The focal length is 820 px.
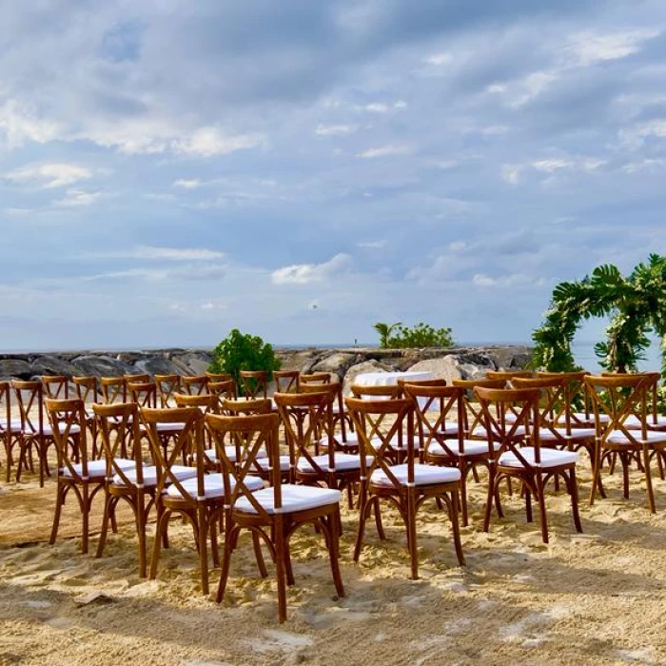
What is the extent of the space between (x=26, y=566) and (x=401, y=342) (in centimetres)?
959

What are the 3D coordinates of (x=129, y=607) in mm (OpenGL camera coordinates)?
(-899, -1214, -3633)

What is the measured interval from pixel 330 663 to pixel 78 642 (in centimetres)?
104

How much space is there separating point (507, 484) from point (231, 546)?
284cm

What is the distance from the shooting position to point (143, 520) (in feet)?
13.6

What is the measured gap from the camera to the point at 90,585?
401 centimetres

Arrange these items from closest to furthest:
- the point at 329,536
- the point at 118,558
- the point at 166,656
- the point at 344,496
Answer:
1. the point at 166,656
2. the point at 329,536
3. the point at 118,558
4. the point at 344,496

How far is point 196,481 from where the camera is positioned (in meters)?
4.07

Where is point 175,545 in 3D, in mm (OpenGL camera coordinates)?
(-888, -1199, -4629)

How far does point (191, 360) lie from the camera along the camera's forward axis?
13312mm

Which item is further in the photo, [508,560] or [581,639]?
[508,560]

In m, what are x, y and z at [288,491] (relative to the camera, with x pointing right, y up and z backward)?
(-0.21, -0.74, -3.84)

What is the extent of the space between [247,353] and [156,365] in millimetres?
2060

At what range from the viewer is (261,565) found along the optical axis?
4.00 m

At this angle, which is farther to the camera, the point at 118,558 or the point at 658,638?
the point at 118,558

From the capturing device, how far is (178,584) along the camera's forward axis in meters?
3.95

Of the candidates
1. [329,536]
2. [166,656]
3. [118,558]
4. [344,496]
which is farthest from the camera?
[344,496]

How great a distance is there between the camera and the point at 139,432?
403 centimetres

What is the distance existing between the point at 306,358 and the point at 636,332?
222 inches

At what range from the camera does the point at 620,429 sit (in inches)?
209

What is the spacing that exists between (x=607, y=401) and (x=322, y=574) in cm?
553

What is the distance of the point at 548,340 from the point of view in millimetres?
8836

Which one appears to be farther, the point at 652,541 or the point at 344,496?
the point at 344,496
